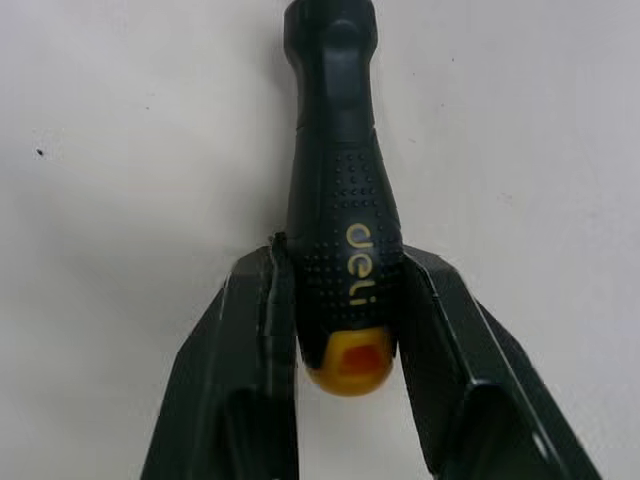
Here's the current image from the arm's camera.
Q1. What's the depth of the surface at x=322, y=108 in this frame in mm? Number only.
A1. 88

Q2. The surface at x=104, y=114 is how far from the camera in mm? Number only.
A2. 103

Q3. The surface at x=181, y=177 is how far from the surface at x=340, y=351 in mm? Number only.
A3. 61

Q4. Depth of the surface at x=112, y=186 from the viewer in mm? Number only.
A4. 105

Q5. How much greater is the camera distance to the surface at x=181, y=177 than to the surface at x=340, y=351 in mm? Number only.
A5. 23

